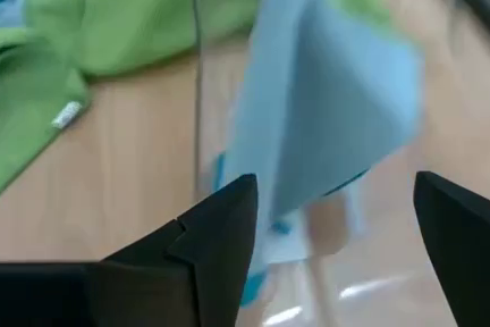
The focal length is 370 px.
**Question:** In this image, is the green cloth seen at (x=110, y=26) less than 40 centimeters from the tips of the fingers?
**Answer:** Yep

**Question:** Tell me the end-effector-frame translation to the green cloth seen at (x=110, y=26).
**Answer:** Left by 16.4 centimeters; up by 2.6 centimeters; forward by 20.6 centimeters

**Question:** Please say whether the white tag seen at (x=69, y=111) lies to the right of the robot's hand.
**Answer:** Nope

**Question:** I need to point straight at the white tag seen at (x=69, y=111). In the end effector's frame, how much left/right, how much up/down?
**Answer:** Left by 18.1 centimeters; down by 3.0 centimeters

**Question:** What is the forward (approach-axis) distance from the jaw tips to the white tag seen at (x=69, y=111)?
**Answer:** 15.8 centimeters

